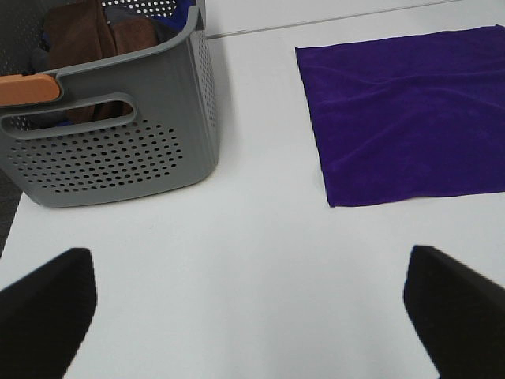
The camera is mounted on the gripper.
To aim at the orange strip at (28, 88), where should the TCP go, across and up or down? Answer in a sentence.
Move 7 inches left and 1 inch up.
